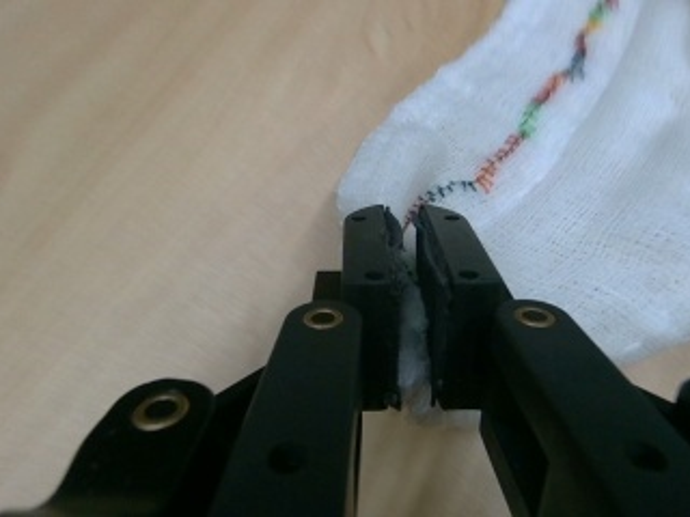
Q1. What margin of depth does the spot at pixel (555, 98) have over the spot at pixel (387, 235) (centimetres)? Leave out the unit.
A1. 4

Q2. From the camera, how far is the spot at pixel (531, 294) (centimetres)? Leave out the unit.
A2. 11

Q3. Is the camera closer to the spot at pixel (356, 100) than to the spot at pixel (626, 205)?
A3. No.

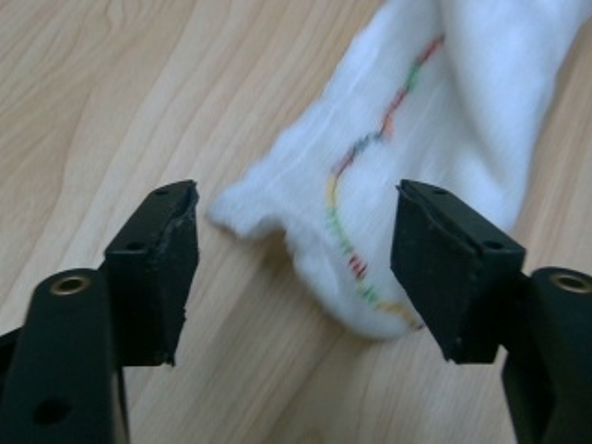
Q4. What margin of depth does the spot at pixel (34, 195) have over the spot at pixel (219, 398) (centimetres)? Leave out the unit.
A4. 2

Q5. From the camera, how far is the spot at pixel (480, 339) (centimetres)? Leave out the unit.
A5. 8

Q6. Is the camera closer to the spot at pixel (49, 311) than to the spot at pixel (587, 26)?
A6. Yes.

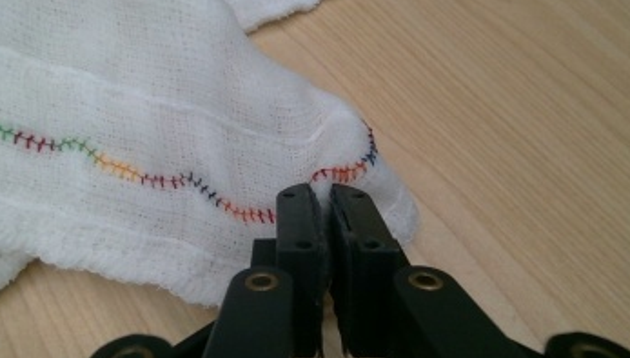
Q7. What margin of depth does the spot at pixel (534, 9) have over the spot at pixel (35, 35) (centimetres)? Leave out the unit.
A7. 9

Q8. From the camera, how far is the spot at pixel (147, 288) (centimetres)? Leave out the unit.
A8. 9

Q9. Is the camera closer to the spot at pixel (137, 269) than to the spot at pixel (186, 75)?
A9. Yes.

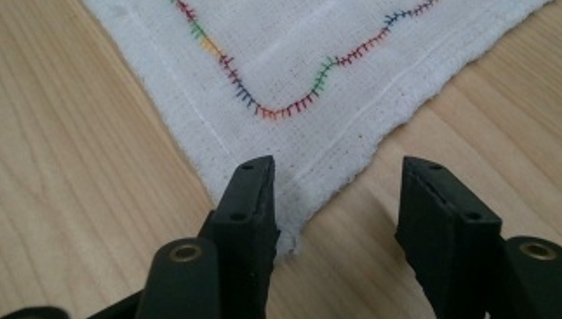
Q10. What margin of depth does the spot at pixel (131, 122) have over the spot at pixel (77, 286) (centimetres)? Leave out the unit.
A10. 2

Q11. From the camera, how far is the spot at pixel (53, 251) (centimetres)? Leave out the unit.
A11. 11

